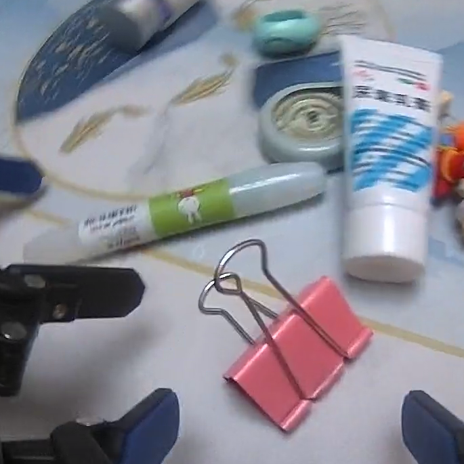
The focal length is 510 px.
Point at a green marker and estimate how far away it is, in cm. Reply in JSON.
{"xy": [271, 187], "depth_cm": 21.5}
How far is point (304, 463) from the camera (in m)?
0.18
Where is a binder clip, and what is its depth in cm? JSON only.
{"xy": [305, 346], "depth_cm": 18.0}
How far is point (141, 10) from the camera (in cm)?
26.2
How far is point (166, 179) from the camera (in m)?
0.24
